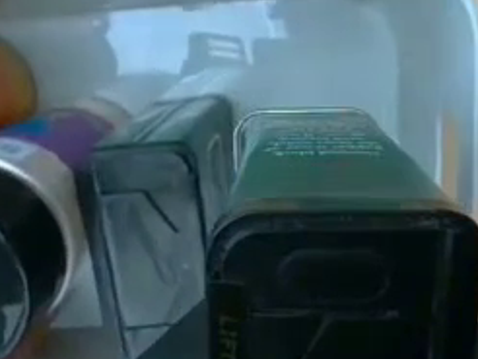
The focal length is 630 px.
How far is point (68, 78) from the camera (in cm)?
22.8
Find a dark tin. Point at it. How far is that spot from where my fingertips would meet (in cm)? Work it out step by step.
Where the fingertips would meet: at (308, 321), depth: about 11.0 cm
Dark tin: at (346, 257), depth: about 7.1 cm
Forward = object depth - fingertip depth = 7.1 - 11.0 = -3.9 cm
Right of the fingertips: about 0.1 cm
Down from the fingertips: about -1.4 cm
Straight-line distance = sqrt(forward^2 + right^2 + down^2) = sqrt((-3.9)^2 + 0.1^2 + (-1.4)^2) = 4.1 cm
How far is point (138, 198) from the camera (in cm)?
15.1
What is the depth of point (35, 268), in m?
0.137
